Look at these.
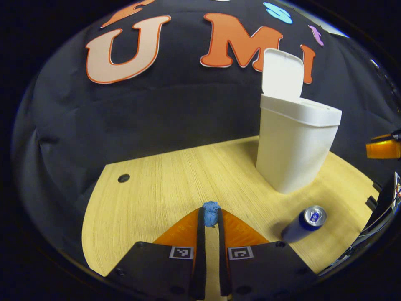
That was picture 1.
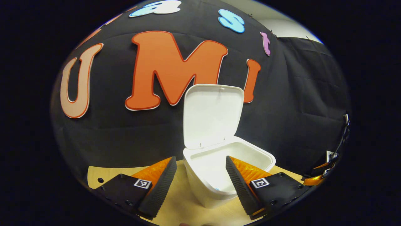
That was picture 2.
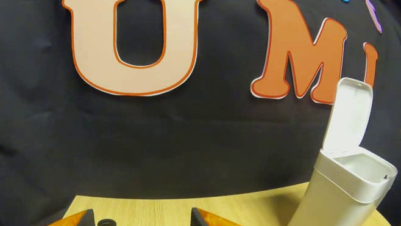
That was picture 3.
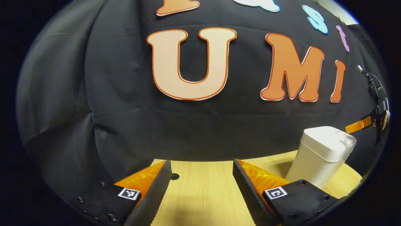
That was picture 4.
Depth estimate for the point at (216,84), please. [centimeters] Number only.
40.9
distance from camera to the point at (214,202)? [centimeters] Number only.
38.9
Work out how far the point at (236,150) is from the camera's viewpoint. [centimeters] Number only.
55.8
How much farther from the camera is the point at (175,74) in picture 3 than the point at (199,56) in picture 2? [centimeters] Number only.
8.3
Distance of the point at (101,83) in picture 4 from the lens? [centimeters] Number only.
34.0
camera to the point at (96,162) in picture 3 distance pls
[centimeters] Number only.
43.4
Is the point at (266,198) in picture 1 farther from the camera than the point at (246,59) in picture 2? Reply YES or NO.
NO.
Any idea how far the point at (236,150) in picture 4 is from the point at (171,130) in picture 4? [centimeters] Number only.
32.4
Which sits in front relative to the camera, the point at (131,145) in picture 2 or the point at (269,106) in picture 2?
point at (131,145) in picture 2
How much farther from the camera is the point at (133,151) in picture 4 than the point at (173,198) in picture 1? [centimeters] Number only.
8.5
